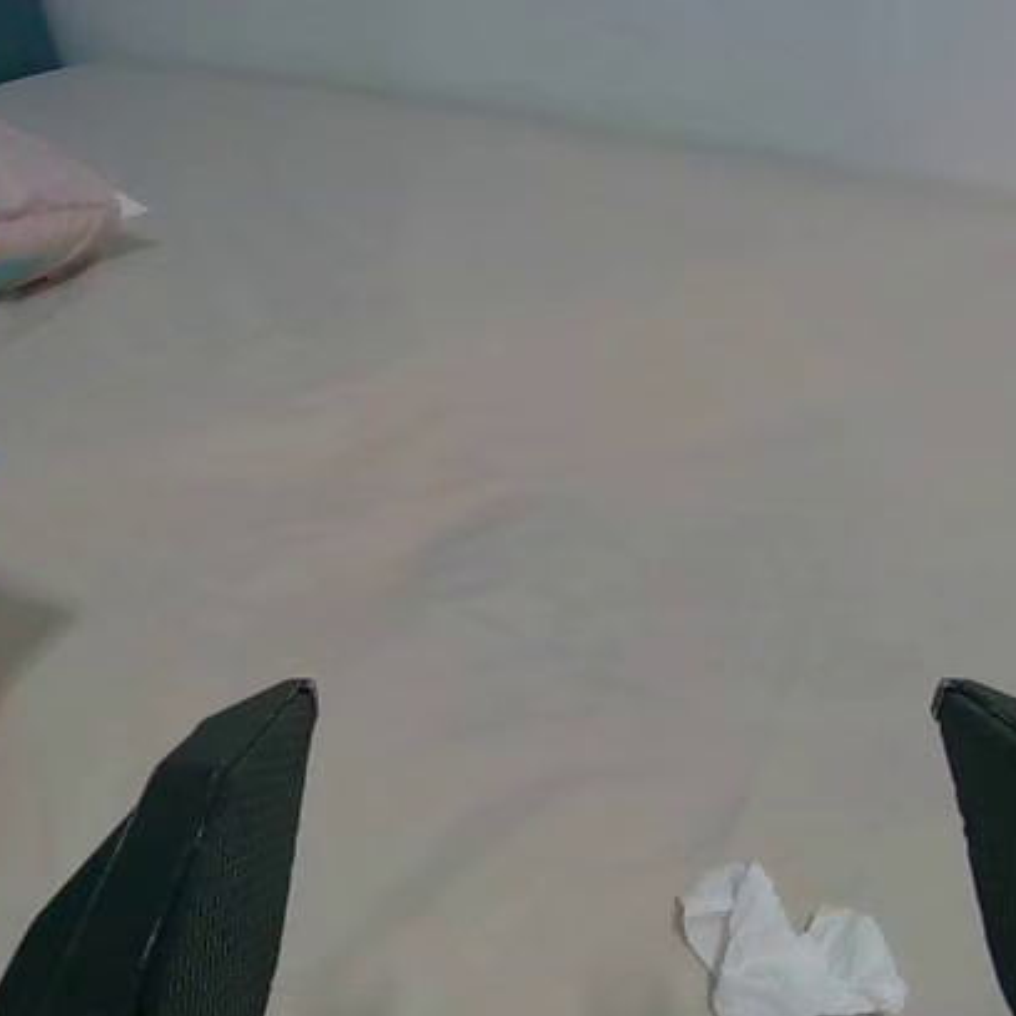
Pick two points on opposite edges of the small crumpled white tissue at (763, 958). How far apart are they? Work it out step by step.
Actual size ≈ 5.5 cm
Opposite edges: (707, 981), (866, 916)
Apparent size = sqrt((866 - 707)^2 + (981 - 916)^2) = 172 px
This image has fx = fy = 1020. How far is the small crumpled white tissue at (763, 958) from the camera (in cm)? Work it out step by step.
Distance = focal length * actual size / apparent size = 1020 * 5.5 / 172 = 32.6 cm
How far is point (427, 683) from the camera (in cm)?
41.3
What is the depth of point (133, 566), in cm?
47.1
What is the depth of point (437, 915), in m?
0.333
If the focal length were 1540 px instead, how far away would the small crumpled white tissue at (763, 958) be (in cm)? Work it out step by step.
Distance = focal length * actual size / apparent size = 1540 * 5.5 / 172 = 49.2 cm
